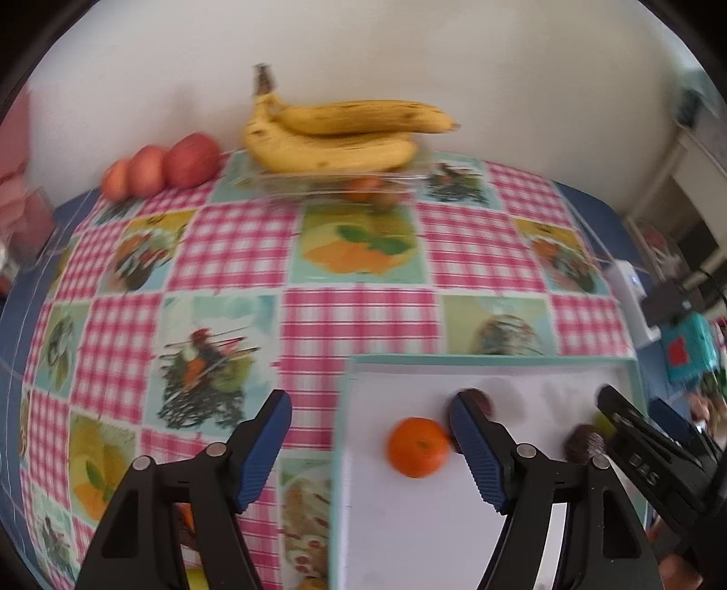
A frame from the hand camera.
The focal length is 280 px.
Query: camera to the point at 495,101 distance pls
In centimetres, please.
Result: 26.0 cm
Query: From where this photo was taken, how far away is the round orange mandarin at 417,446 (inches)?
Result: 5.6 in
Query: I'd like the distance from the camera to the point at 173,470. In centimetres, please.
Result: 6.0 cm
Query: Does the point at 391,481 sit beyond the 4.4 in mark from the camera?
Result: Yes
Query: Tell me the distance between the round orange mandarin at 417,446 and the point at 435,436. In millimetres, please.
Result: 13 mm
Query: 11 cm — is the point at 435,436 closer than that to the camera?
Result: No
